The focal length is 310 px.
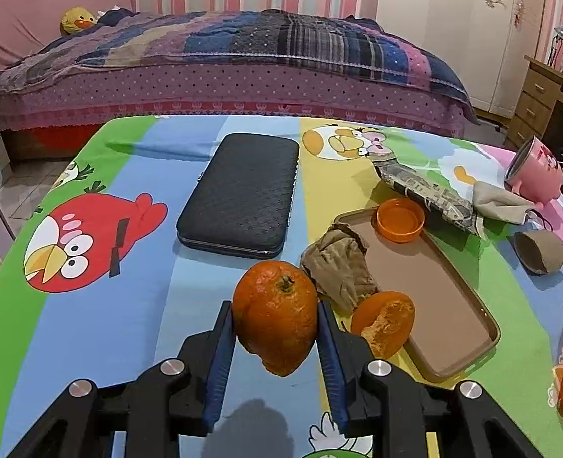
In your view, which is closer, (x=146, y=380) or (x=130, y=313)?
(x=146, y=380)

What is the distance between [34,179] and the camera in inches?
43.38

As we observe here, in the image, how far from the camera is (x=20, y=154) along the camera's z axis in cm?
111.3

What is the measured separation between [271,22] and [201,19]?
0.60m

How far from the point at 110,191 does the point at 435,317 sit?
11.59 inches

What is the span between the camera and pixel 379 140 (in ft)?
1.15

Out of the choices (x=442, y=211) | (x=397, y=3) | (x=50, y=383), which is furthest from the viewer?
(x=397, y=3)

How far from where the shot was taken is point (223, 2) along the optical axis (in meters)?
2.23

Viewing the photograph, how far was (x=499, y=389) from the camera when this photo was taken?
0.14 meters

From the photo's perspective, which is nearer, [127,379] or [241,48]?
[127,379]

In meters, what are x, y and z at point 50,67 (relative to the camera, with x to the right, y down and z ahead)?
(-0.945, -0.672, 0.878)

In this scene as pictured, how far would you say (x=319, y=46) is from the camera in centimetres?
89.0

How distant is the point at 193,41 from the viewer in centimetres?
89.8

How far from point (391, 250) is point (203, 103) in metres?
0.94

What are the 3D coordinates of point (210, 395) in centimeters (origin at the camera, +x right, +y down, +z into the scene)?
(-1.7, 4.1, 6.7)

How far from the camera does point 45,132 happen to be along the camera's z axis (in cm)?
104.4

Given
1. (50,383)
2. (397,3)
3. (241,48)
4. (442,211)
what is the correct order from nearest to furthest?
(50,383)
(442,211)
(241,48)
(397,3)

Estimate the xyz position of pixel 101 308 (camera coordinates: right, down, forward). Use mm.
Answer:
(-118, 52, 174)

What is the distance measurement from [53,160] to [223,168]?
56.95 inches

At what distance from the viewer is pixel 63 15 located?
4.374 feet

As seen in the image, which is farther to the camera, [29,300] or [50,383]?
[29,300]

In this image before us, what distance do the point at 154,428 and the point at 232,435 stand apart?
0.10 m

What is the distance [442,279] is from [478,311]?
0.126ft
